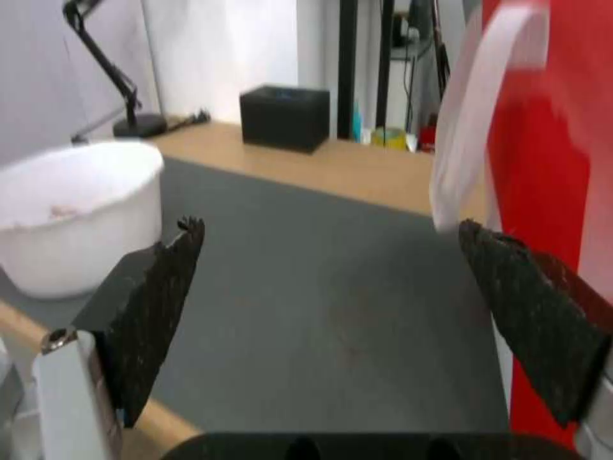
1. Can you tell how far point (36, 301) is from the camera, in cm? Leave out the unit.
39.1
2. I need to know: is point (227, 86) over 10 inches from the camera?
Yes.
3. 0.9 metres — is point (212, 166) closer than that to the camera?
Yes.
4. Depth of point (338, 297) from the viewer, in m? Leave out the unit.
0.387
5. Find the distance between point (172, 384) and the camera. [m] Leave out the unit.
0.305
